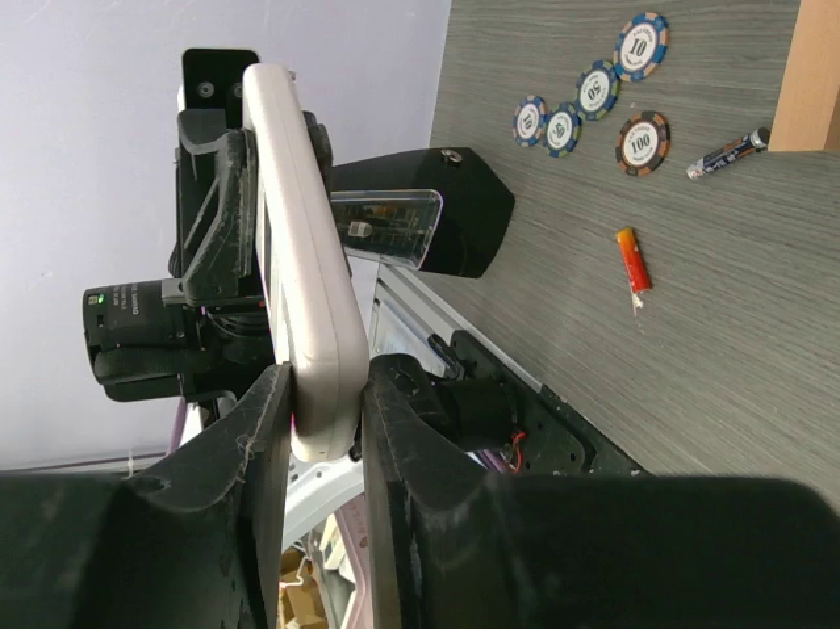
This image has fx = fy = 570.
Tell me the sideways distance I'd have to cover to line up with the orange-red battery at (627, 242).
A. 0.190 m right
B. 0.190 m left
A.

